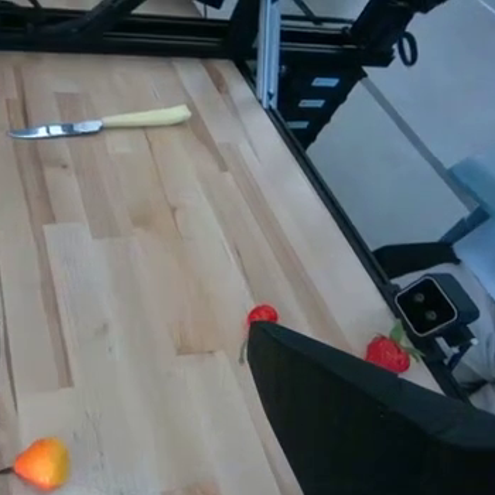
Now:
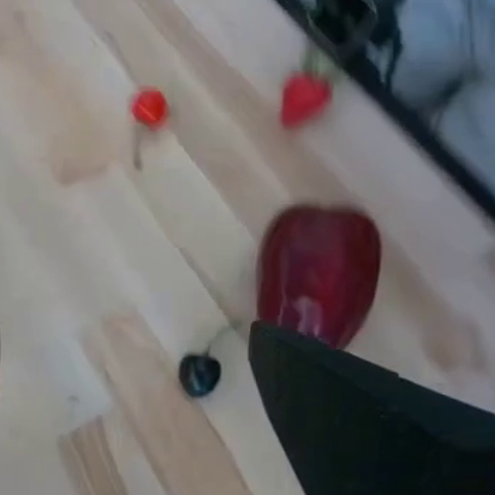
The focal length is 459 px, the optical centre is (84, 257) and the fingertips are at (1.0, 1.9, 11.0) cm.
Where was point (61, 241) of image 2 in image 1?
[166, 401]
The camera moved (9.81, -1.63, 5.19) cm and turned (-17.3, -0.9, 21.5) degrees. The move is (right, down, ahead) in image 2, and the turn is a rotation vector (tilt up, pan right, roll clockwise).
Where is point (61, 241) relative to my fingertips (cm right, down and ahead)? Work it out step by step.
In image 1: (166, 401)
Lens distortion: small
Corrected for the turn = (166, 401) rotated by (17.3, 0.9, -21.5) degrees = (191, 222)
Parallax in x = 191 - 61 = 130 px
Pixels from centre = 191 - 84 = 107 px
Depth = (focal length · move right - pixels from centre · move ahead) / parallax = (459 · 9.81 - 107 · 5.19) / 130 = (4502.79 - 555.33) / 130 = 3947.46 / 130 = 30.4 cm
Right of the camera = (x - centre x) · depth / focal length = (61 - 84) · 30.4 / 459 = -1.5 cm
Down from the camera = (y - centre y) · depth / focal length = (241 - 257) · 30.4 / 459 = -1.1 cm
From the fingertips = (right, down, depth) - fingertips = (-1.5, -1.1, 30.4) - (1.0, 1.9, 11.0) = (-2.5, -3.0, 19.4) cm
Between the fingers? no
